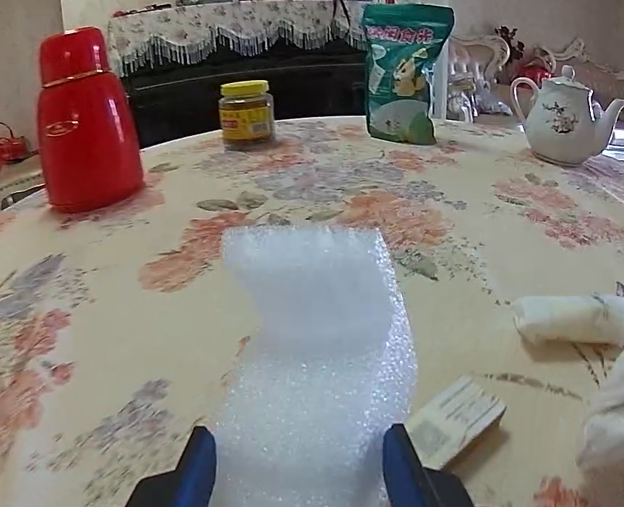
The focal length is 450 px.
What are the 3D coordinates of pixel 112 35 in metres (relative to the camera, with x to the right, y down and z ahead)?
(-0.972, -1.138, 1.893)

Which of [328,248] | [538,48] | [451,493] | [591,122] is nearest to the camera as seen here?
[451,493]

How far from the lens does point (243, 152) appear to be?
0.69 meters

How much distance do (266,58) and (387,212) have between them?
7.049ft

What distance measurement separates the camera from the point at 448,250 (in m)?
0.38

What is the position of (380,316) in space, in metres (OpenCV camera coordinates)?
(0.021, 0.019, 0.135)

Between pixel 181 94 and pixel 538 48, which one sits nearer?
pixel 181 94

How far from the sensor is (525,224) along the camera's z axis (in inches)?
16.85

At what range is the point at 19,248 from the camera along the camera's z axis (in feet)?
1.40

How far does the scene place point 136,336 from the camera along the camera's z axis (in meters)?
0.28

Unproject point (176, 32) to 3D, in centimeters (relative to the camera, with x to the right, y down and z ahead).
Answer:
(-67.7, -117.4, 203.7)

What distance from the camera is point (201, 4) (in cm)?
204.3

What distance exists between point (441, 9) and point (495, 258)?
1.564 feet

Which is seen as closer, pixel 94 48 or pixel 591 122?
pixel 94 48

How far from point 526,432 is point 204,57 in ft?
7.72

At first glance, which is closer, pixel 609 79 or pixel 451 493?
pixel 451 493

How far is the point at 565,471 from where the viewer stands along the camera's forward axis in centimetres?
17.1

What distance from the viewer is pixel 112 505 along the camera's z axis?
16.2cm

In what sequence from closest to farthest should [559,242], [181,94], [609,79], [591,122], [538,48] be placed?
[559,242] → [591,122] → [181,94] → [538,48] → [609,79]

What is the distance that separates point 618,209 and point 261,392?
562mm

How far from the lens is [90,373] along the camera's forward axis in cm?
24.5

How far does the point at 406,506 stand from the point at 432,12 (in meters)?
0.73

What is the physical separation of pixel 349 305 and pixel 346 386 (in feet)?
0.08
